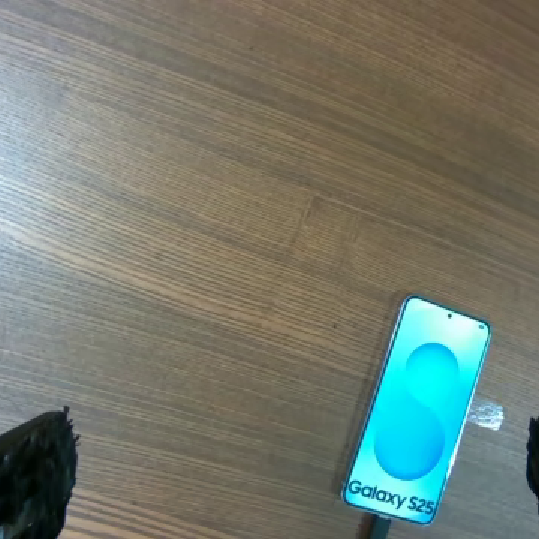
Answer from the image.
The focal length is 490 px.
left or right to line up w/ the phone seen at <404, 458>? right
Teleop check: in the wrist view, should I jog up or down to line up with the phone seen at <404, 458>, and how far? down by 0.186 m
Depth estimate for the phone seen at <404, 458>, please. approximately 0.327 m
